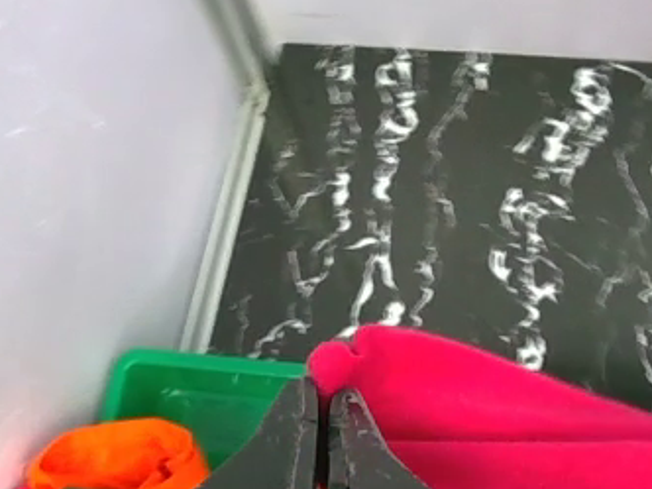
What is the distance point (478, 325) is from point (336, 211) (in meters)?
0.15

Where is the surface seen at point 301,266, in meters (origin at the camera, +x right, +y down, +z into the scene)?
(-0.019, 0.018, 0.612)

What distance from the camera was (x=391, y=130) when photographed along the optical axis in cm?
64.9

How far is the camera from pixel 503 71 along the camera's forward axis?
65.3cm

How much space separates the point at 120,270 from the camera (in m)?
0.54

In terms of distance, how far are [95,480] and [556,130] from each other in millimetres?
434

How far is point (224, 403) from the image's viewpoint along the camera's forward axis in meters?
0.57

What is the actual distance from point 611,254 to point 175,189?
0.34 metres

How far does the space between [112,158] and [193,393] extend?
186 millimetres

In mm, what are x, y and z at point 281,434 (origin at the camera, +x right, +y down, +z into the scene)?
(-6, 27, 108)

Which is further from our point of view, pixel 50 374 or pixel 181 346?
pixel 181 346

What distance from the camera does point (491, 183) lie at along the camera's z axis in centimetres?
61.2

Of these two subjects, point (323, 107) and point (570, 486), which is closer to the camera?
point (570, 486)

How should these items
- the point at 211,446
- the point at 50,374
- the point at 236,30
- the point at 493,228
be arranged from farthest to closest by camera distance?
the point at 236,30 > the point at 493,228 > the point at 211,446 > the point at 50,374

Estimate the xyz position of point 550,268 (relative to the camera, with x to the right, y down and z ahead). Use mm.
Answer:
(170, 18, 575)

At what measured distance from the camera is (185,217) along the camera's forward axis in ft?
2.05

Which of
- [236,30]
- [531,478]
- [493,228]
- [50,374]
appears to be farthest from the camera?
[236,30]

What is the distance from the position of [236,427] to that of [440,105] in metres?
0.31

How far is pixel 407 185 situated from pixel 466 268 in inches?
3.39

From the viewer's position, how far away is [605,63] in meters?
0.64

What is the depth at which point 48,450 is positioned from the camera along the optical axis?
44.5 cm

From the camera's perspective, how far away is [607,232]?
57.9cm

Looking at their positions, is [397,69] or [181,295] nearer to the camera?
[181,295]
